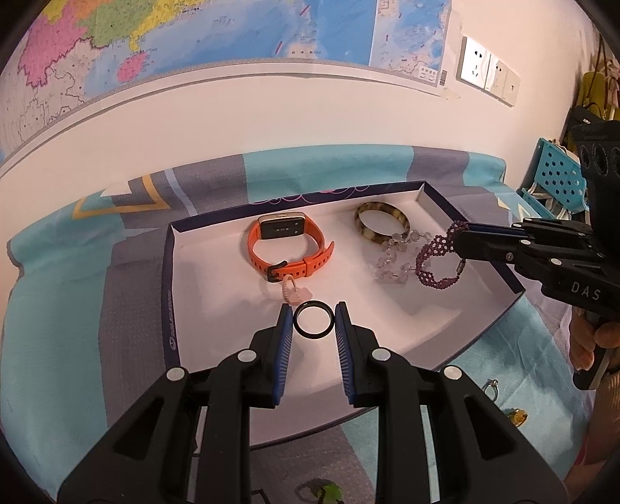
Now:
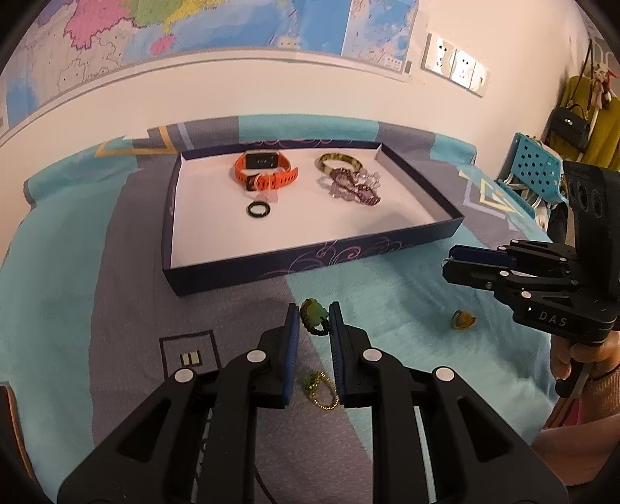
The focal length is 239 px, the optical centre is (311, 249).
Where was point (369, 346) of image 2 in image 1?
on the gripper
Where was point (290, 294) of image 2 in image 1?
[346, 441]
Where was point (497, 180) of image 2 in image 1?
[521, 191]
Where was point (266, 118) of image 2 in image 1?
[280, 155]
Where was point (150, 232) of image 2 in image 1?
[151, 355]
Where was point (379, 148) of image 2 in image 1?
[421, 188]
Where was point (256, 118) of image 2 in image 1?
[266, 155]
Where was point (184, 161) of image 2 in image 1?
[178, 234]
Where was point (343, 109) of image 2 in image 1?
[372, 135]
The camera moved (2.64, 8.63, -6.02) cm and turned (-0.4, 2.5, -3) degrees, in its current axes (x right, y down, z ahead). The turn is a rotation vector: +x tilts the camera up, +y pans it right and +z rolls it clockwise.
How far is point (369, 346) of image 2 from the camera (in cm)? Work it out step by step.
Match in image 1: it moves with the camera, so can't triangulate
Estimated depth: about 8.6 cm
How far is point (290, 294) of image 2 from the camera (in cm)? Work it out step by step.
Match in image 1: (346, 441)
Lens distortion: too large to triangulate
Estimated depth: about 17.4 cm
